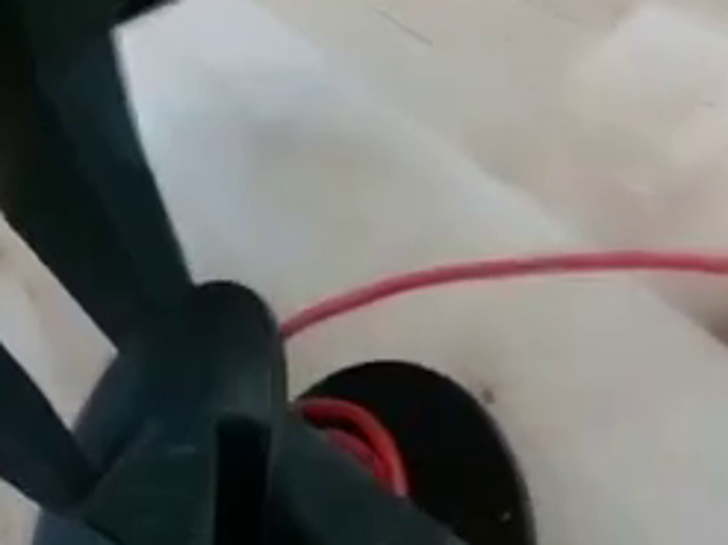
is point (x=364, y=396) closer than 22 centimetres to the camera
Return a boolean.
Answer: true
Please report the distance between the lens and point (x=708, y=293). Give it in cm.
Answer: 14.8 centimetres
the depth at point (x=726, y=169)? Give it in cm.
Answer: 15.9 centimetres
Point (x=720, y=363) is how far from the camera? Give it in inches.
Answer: 5.6 inches
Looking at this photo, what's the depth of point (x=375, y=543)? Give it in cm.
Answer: 7.4 centimetres
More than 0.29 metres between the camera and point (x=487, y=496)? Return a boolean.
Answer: false
